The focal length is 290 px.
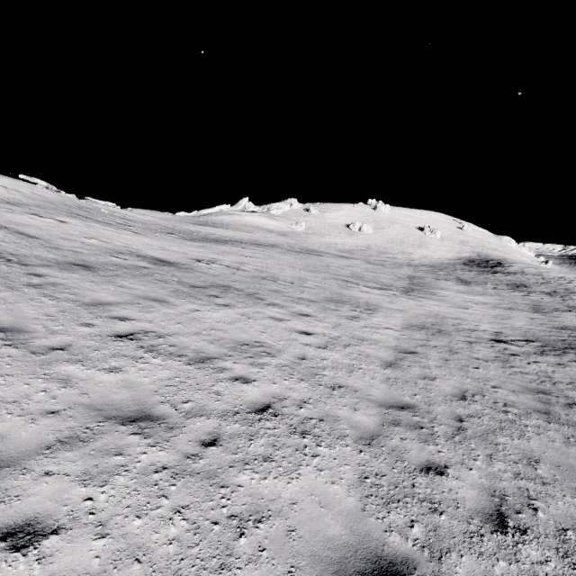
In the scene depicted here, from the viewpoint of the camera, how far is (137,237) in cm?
2036

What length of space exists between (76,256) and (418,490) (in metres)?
14.7

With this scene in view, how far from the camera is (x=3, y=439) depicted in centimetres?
398

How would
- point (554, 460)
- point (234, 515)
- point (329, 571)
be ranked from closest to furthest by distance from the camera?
point (329, 571)
point (234, 515)
point (554, 460)

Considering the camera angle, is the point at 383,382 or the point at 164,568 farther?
the point at 383,382

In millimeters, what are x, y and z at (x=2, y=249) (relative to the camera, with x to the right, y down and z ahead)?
(-11069, -1482, 11156)

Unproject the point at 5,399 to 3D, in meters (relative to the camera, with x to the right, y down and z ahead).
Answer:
(-4.55, 1.79, 4.64)

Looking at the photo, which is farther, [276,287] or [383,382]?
[276,287]

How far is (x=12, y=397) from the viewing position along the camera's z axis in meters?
4.71

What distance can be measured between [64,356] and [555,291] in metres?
47.5

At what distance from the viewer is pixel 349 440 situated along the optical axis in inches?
217

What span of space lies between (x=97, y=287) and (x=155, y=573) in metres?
9.22

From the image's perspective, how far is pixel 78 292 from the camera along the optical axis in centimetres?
917

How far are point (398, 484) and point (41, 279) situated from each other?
11.5 metres

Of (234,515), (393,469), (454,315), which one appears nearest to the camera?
(234,515)

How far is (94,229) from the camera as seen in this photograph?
64.2 feet

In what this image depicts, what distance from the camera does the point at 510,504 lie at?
15.3 feet

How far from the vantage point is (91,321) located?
7.66 meters

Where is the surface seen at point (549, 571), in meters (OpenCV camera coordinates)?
(3.36, 3.65, 3.70)

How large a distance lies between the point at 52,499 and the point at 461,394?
910cm

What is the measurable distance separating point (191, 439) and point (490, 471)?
5.46m

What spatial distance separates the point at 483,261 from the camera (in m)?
67.0

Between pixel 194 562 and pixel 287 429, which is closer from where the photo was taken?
pixel 194 562
